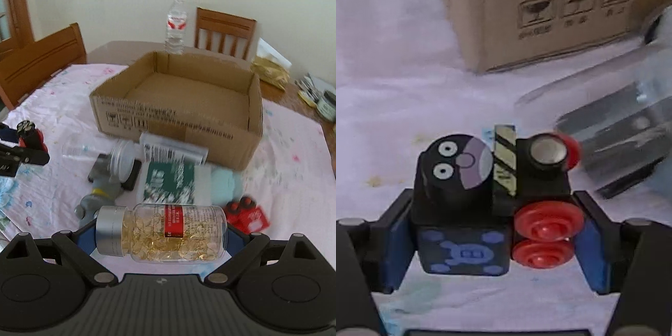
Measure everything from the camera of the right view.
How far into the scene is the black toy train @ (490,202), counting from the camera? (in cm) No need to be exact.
13 centimeters
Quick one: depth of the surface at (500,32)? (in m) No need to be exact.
0.24 meters
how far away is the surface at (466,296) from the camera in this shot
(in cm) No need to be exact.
21 centimeters
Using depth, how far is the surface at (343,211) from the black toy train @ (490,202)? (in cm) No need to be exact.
13 centimeters
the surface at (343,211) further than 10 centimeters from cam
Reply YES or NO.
YES
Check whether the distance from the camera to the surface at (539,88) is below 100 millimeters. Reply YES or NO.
NO
